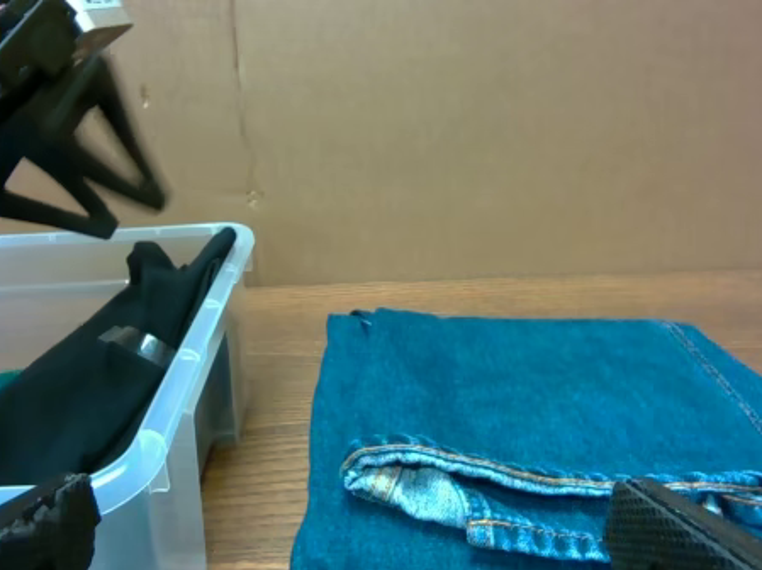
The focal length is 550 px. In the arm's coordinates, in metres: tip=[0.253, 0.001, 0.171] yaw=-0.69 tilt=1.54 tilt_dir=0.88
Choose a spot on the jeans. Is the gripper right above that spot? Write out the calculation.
Jeans: at (525, 424)
Where the gripper would land: below the picture
Error right in the picture: about 0.096 m
Error up in the picture: about 0.190 m
Picture right, in the arm's axes = (cos(yaw), sin(yaw)) = (cos(-0.69), sin(-0.69)) = (0.771, -0.637)
Picture up, in the arm's axes = (-sin(yaw), cos(yaw)) = (0.637, 0.771)
Move = error right * picture right + error up * picture up = 0.096 * (0.771, -0.637) + 0.190 * (0.637, 0.771) = (0.195, 0.085) m
Target = tip + move = (0.253, 0.001) + (0.195, 0.085) = (0.448, 0.086) m
Distance to move = sqrt(0.195^2 + 0.085^2) = 0.213 m
Lined up (within 0.02 m)? 0.213 >= 0.02, so no
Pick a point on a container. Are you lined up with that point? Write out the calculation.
Container: at (194, 365)
Where the gripper would land: below the picture
Error right in the picture: about -0.070 m
Error up in the picture: about 0.130 m
Picture right, in the arm's axes = (cos(yaw), sin(yaw)) = (cos(-0.69), sin(-0.69)) = (0.771, -0.637)
Picture up, in the arm's axes = (-sin(yaw), cos(yaw)) = (0.637, 0.771)
Move = error right * picture right + error up * picture up = -0.070 * (0.771, -0.637) + 0.130 * (0.637, 0.771) = (0.029, 0.145) m
Target = tip + move = (0.253, 0.001) + (0.029, 0.145) = (0.282, 0.146) m
Distance to move = sqrt(0.029^2 + 0.145^2) = 0.148 m
Lined up (within 0.02 m)? 0.148 >= 0.02, so no
